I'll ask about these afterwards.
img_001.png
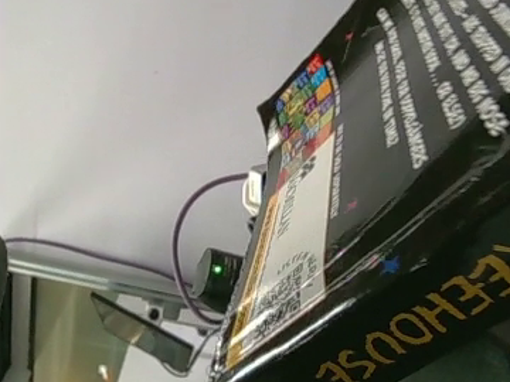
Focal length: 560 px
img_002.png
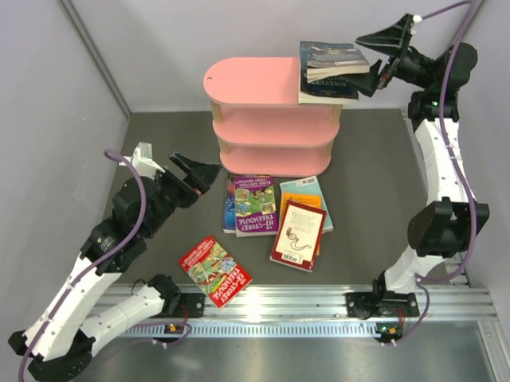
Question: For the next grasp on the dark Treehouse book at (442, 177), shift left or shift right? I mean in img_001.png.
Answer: right

